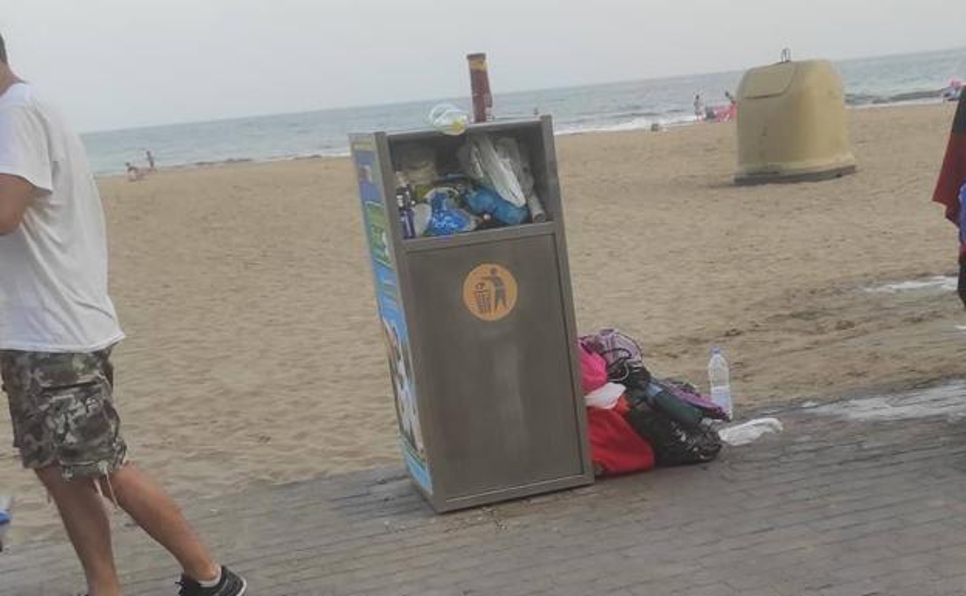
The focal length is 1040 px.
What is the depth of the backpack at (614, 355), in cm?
425.0
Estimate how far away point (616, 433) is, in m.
4.11
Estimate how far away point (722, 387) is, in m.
4.75
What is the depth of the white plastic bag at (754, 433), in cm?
452.3
